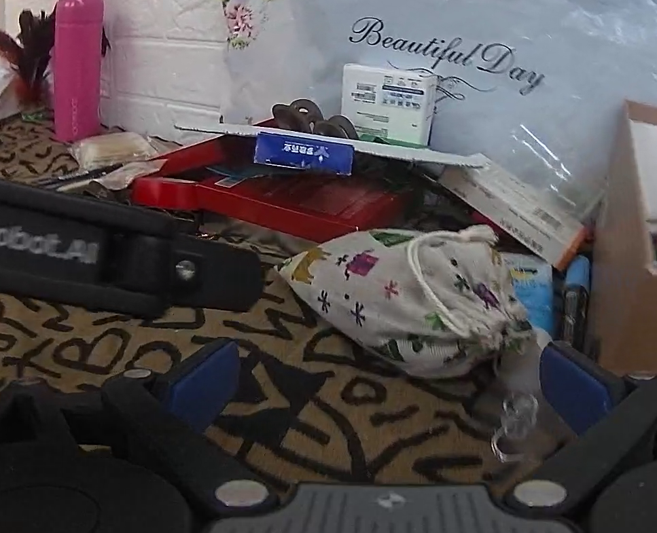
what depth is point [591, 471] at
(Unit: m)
0.059 meters from the camera.

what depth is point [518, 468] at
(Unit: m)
0.206 meters from the camera.

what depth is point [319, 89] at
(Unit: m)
0.468 meters from the camera.

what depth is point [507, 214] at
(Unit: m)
0.350 meters from the camera.

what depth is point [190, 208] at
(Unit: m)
0.388 meters from the camera.

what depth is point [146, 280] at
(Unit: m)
0.103 meters from the camera.

